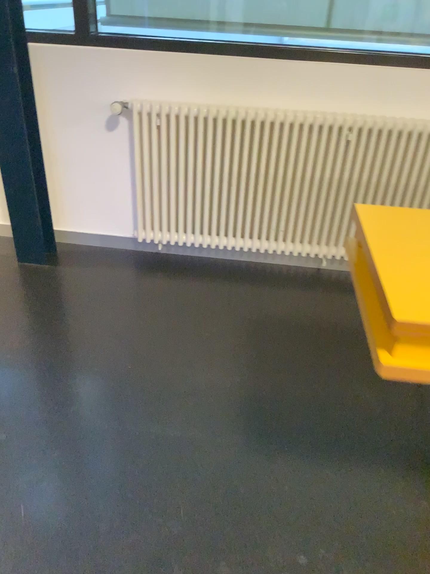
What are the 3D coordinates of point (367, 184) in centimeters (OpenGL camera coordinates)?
(76, 48, -236)

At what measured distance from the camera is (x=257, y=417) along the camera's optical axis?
5.73 feet

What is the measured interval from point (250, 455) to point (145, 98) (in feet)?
5.62

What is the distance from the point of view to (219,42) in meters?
2.25

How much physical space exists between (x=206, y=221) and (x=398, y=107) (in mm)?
1092

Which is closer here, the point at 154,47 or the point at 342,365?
the point at 342,365

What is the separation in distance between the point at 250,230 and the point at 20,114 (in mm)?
1273

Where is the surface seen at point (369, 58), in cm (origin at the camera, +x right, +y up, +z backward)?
(71, 101, -217)

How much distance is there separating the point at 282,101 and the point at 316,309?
1.02m

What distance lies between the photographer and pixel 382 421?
177 centimetres

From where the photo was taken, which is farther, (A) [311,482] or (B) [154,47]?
(B) [154,47]

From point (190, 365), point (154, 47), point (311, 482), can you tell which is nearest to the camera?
point (311, 482)

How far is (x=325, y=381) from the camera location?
193cm

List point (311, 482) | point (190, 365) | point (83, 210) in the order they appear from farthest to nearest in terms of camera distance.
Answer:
point (83, 210), point (190, 365), point (311, 482)

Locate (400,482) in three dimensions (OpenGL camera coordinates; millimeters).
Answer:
(608, -655, -1549)

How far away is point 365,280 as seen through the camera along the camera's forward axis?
0.98 meters

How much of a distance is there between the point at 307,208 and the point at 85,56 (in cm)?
133

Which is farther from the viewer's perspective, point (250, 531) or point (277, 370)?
point (277, 370)

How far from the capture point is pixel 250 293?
247 cm

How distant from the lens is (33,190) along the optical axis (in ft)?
7.97

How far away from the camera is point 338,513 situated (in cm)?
144

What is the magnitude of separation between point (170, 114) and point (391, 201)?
1.18m

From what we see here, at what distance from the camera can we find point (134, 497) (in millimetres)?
1447
